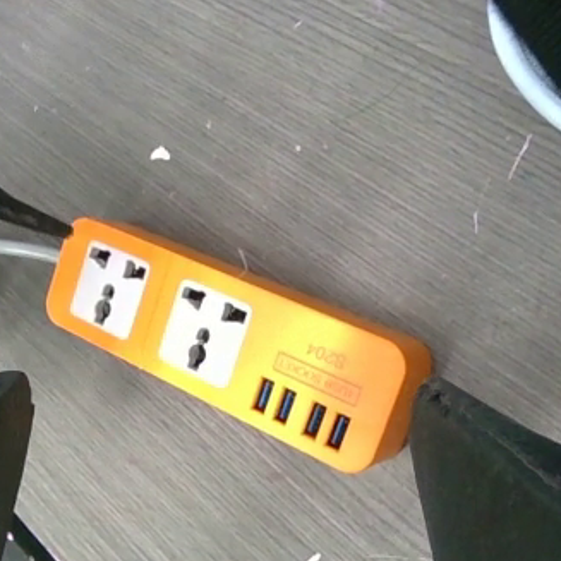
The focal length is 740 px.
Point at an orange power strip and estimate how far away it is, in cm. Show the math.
Location: (311, 373)
Edges: (210, 403), (260, 278)
Size in the image = sqrt((260 - 210)**2 + (403 - 278)**2) = 135 px
True size ~ 5.1 cm
Distance from the camera = focal length * true size / size in the image = 740 * 5.1 / 135 = 28.0 cm
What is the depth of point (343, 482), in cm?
28.8
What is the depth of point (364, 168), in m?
0.29
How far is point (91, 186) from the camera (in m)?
0.35
